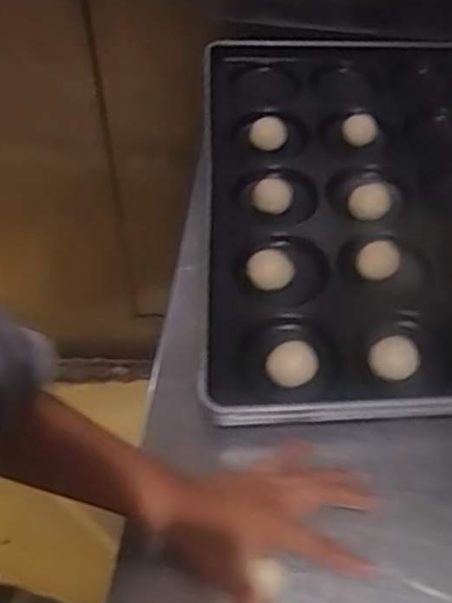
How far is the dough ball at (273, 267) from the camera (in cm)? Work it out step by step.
Edges: (245, 269), (295, 270)
Real span ~ 5.5 cm
Span in pixels = sqrt((295 - 245)**2 + (270 - 269)**2) = 50 px
Focal length ~ 670 px
Distance from the camera = focal length * real span / span in pixels = 670 * 5.5 / 50 = 73.7 cm
